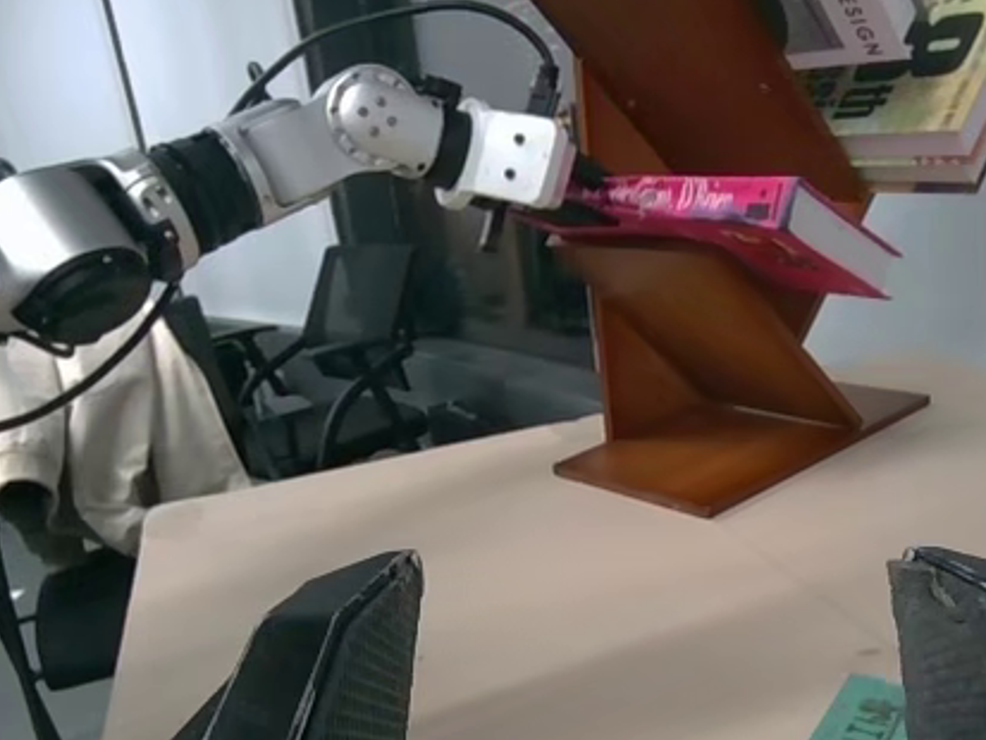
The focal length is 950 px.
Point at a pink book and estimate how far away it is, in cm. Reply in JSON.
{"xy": [767, 220], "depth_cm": 53.6}
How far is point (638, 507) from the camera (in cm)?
66.9
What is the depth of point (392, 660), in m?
0.091
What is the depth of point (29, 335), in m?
0.459
